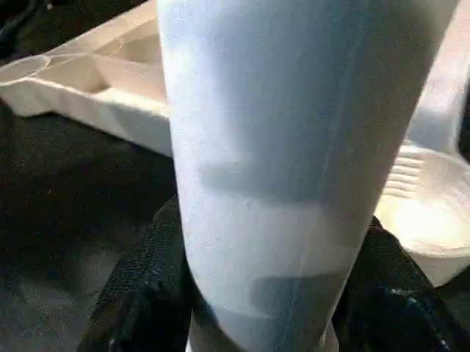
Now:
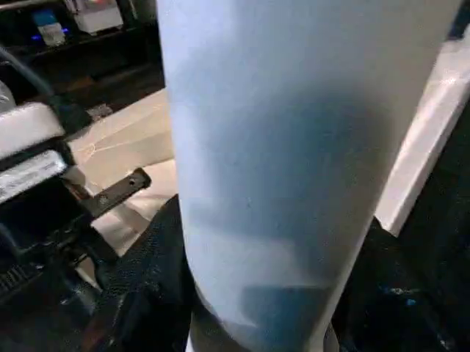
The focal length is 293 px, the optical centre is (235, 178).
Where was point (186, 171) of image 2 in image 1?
moved
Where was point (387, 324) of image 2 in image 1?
on the gripper
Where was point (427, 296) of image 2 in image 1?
on the gripper
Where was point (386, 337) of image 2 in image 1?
on the gripper
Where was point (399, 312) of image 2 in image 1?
on the gripper
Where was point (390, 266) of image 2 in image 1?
on the gripper
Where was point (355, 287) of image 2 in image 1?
on the gripper
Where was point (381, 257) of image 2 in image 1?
on the gripper
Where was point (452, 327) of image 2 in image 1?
on the gripper
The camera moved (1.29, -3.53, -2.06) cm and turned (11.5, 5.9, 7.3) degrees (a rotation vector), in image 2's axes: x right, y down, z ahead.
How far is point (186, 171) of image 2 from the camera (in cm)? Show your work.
Same point in image 1: it moved, so can't triangulate
Depth by eye ≈ 6.0 cm
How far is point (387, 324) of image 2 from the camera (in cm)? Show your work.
Same point in image 1: it moves with the camera, so can't triangulate
Depth by eye ≈ 6.2 cm
